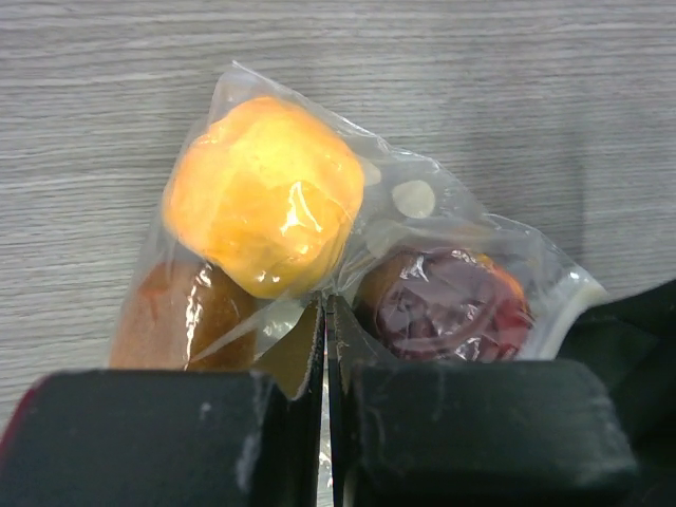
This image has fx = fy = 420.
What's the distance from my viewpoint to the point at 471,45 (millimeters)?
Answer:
The camera is 175 millimeters from the point at 471,45.
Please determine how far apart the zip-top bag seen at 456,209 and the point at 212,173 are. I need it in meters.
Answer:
0.107 meters or so.
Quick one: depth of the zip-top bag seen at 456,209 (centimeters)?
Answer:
The depth is 18.0 centimeters.
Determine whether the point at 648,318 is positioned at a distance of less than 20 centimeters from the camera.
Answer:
Yes
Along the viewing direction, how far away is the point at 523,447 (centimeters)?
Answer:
3.1 centimeters, roughly.
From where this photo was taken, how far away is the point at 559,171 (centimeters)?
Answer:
That's 18.9 centimeters.
